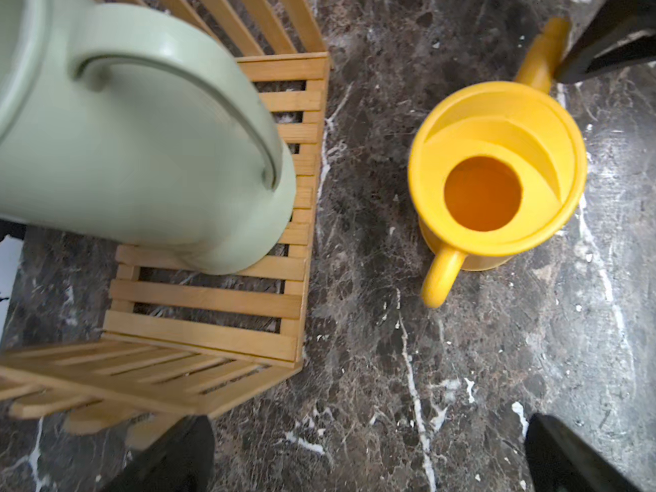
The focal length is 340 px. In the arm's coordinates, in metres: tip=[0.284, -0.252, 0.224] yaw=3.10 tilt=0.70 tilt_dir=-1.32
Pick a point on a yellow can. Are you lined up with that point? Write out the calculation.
Yellow can: pixel (495, 175)
Spot straight below the gripper: (425, 347)
Offset right in the image ≈ 0.052 m
Offset up in the image ≈ 0.100 m
Image right, in the arm's axes = (cos(yaw), sin(yaw)) = (cos(3.10), sin(3.10)) = (-0.999, 0.042)
Image up, in the arm's axes = (-sin(yaw), cos(yaw)) = (-0.042, -0.999)
Move = offset right × image right + offset up × image up = 0.052 × (-0.999, 0.042) + 0.100 × (-0.042, -0.999) = (-0.056, -0.098) m
New position = tip + move = (0.284, -0.252) + (-0.056, -0.098) = (0.228, -0.350) m
Length of the move = √((-0.056)² + (-0.098)²) = 0.113 m
Lined up (within 0.02 m)? 0.113 ≥ 0.02, so no
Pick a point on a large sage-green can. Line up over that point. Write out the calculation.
Large sage-green can: pixel (75, 128)
Spot straight below the gripper: (425, 347)
Offset right in the image ≈ -0.125 m
Offset up in the image ≈ 0.102 m
Image right, in the arm's axes = (cos(yaw), sin(yaw)) = (cos(3.10), sin(3.10)) = (-0.999, 0.042)
Image up, in the arm's axes = (-sin(yaw), cos(yaw)) = (-0.042, -0.999)
Move = offset right × image right + offset up × image up = -0.125 × (-0.999, 0.042) + 0.102 × (-0.042, -0.999) = (0.121, -0.107) m
New position = tip + move = (0.284, -0.252) + (0.121, -0.107) = (0.405, -0.359) m
Length of the move = √(0.121² + (-0.107)²) = 0.162 m
Lined up before moving (within 0.02 m)? 0.162 ≥ 0.02, so no
